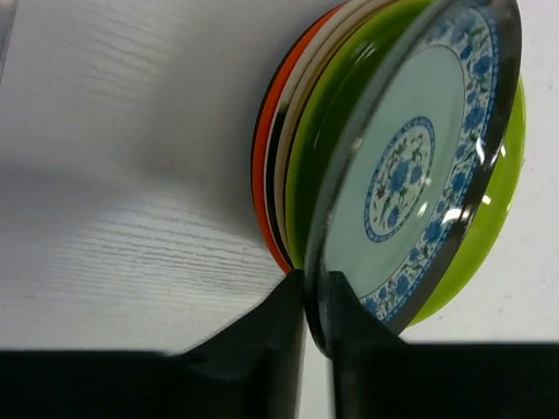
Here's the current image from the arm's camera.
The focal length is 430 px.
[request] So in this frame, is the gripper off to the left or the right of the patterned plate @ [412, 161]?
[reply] left
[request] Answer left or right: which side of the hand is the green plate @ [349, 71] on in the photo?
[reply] right
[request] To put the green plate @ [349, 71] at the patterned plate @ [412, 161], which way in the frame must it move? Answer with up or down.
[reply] down
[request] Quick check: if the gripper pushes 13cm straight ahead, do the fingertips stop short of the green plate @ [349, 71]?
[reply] No
